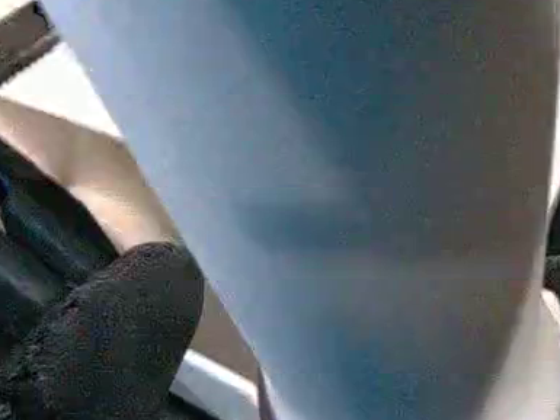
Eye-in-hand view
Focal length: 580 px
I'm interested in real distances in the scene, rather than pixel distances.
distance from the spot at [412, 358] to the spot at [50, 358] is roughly 4 cm
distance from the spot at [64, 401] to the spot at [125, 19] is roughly 5 cm
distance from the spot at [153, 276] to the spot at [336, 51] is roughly 6 cm
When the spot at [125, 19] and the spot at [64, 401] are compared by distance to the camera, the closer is the spot at [125, 19].
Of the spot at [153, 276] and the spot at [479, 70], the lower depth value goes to the spot at [479, 70].
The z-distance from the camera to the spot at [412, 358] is 5 cm.
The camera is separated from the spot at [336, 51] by 4 cm.
